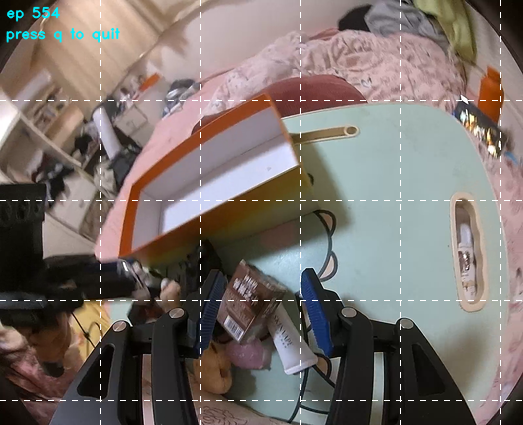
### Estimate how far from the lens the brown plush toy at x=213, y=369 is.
Estimated at 13.2 centimetres.

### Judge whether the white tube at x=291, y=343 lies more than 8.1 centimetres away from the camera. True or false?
true

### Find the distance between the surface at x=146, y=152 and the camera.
Approximately 103.6 centimetres.

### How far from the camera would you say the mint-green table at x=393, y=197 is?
The depth is 15.3 centimetres.

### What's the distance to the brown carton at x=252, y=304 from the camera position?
I'd estimate 14.0 centimetres.

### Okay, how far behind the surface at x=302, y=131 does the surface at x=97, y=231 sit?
The surface at x=97, y=231 is 128.7 centimetres farther back.

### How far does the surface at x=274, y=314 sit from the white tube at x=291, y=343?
Roughly 2.8 centimetres.

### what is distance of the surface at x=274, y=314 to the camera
Looks like 15.0 centimetres.

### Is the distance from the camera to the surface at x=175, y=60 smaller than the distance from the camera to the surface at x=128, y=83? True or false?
true

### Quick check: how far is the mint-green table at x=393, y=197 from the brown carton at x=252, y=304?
Close to 15.2 centimetres.

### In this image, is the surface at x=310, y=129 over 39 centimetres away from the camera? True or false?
false

